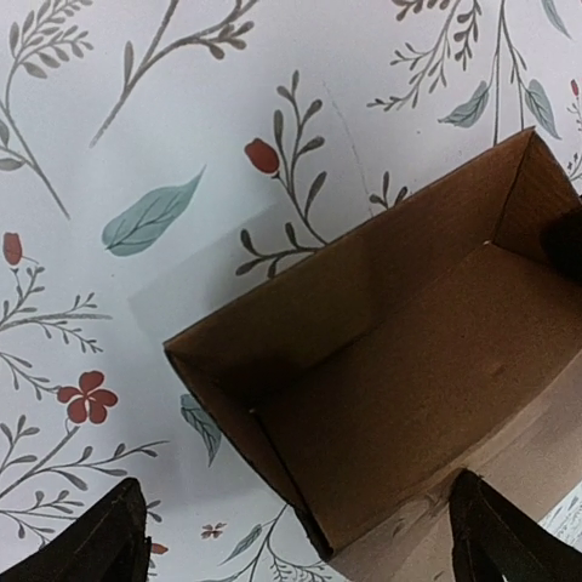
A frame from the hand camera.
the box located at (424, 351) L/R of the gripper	right
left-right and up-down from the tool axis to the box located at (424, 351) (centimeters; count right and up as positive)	(3.6, 2.4)
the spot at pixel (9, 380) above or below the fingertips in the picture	above
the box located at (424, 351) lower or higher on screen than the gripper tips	higher
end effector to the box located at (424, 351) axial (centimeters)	3.1
